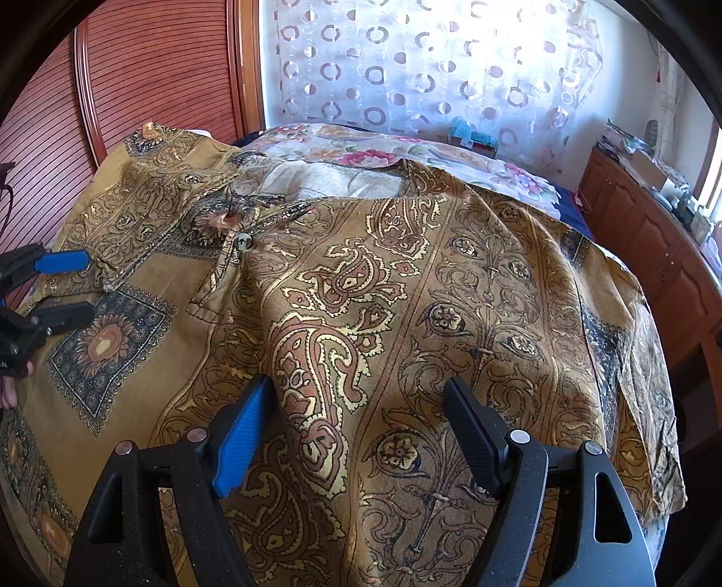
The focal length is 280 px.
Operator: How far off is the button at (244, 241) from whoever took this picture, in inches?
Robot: 6.4
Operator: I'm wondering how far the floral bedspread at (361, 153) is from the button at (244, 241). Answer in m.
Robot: 0.992
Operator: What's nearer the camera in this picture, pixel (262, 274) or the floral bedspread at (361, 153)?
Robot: pixel (262, 274)
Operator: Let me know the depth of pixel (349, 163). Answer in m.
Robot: 0.915
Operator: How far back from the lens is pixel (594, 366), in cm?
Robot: 11.2
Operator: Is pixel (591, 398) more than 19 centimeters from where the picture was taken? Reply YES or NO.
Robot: NO
